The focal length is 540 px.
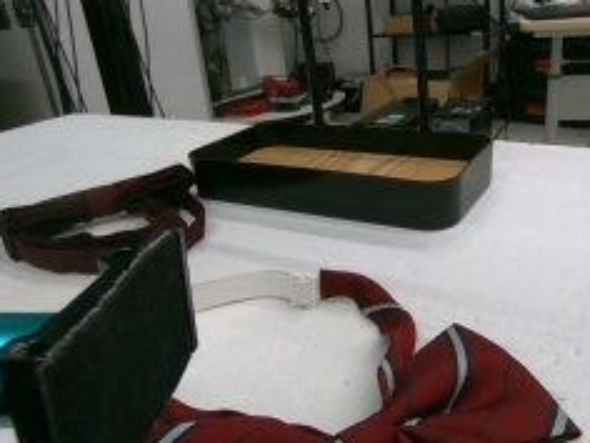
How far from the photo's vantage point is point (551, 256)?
25.4cm

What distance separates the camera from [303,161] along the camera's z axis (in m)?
0.412

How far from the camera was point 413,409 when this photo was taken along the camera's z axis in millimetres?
161

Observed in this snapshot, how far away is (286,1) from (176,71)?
0.716 meters

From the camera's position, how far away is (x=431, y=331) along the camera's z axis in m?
0.216

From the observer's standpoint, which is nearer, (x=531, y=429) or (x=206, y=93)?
(x=531, y=429)

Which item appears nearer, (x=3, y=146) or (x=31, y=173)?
(x=31, y=173)

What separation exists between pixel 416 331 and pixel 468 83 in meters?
2.601

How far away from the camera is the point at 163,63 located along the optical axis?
252.8 centimetres

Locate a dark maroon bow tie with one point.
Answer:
[93, 226]

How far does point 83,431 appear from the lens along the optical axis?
0.069 m

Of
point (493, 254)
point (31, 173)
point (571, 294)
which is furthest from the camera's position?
point (31, 173)

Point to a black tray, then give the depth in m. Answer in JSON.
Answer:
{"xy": [343, 176], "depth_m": 0.314}

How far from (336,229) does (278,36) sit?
309.9 centimetres

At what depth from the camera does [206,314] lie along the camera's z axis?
0.254 metres

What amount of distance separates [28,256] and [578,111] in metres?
1.805

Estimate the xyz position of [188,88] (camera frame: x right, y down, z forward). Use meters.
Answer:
(-0.491, -0.628, 2.673)

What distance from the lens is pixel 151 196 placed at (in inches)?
14.47

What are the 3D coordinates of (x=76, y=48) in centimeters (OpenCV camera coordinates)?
(-63.7, -50.9, 170.6)
